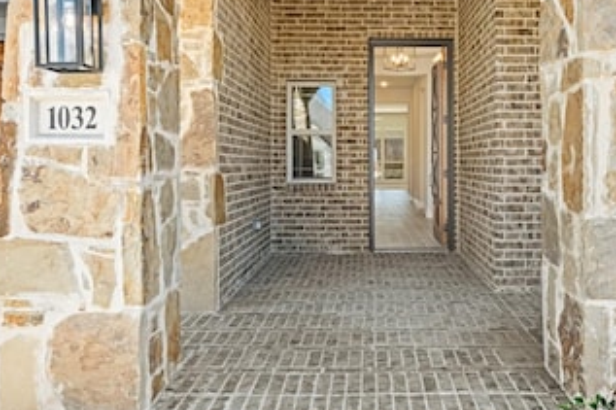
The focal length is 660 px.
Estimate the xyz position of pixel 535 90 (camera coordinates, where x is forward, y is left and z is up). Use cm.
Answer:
(526, -190, 95)

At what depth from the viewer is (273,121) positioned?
285 inches

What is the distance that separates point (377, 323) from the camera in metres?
4.39

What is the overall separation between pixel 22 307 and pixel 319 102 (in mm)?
4676

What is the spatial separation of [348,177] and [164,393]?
4272mm

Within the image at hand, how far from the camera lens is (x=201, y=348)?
13.3 ft

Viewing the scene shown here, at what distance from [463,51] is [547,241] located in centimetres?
373

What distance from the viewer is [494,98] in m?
5.40

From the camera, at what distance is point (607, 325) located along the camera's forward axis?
2.84 metres

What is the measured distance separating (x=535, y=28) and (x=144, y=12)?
136 inches

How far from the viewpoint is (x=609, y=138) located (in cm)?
276

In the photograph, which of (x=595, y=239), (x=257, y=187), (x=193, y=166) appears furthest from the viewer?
(x=257, y=187)

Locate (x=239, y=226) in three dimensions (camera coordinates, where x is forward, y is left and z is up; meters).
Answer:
(5.84, 0.55, -0.17)

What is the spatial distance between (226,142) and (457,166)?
8.89 ft

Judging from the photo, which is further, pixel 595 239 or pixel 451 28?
pixel 451 28

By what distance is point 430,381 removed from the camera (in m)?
3.35

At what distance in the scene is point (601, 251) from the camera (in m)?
2.81

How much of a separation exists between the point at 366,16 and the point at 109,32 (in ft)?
14.8

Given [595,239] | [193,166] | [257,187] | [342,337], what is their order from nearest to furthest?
[595,239] < [342,337] < [193,166] < [257,187]

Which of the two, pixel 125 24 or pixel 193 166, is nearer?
pixel 125 24

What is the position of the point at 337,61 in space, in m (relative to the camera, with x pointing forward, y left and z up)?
(7.19, -0.33, 1.59)

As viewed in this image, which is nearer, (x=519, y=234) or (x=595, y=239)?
(x=595, y=239)

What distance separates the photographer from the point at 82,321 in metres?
3.16
